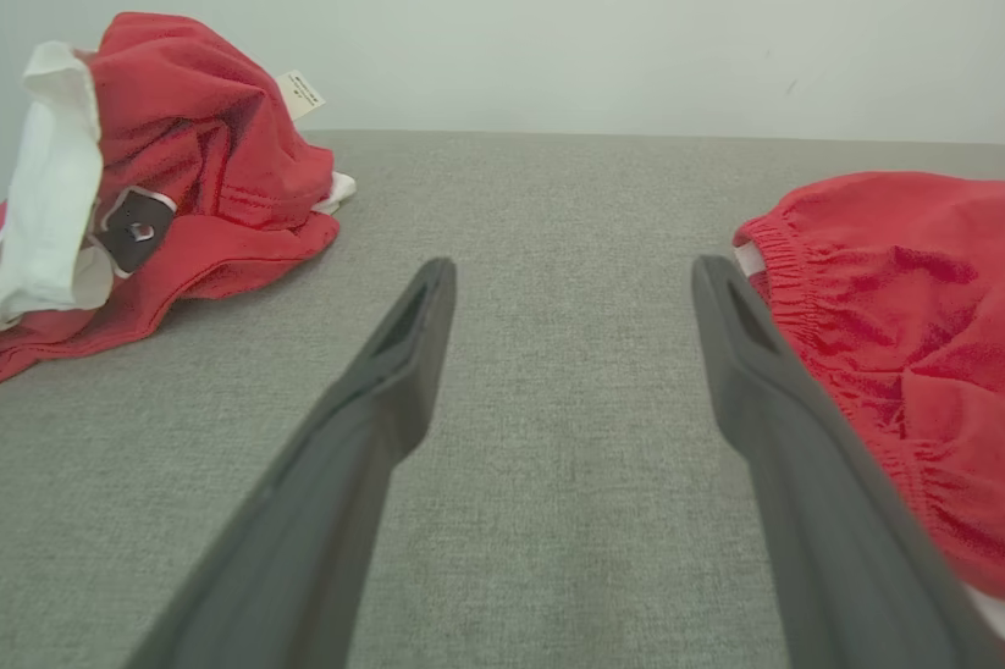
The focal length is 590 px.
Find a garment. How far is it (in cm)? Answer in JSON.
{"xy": [170, 193], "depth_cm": 25.7}
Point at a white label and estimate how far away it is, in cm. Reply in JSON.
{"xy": [296, 83], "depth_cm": 35.1}
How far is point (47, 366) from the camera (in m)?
0.253
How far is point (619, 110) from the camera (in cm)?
64.4
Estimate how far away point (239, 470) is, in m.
0.212
